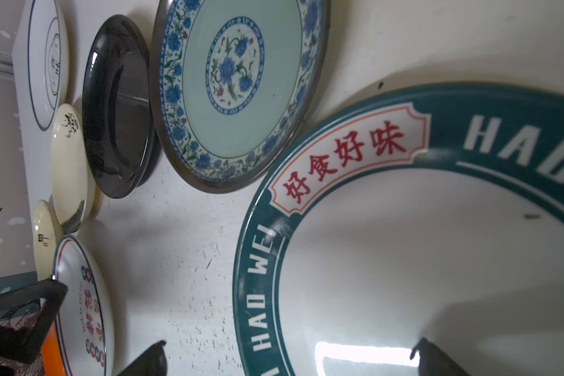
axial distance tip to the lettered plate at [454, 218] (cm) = 2.2
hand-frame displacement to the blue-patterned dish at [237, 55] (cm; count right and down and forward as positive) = [-3.2, -9.6, 12.0]
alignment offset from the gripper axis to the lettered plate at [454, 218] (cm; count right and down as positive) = [6.1, -4.2]
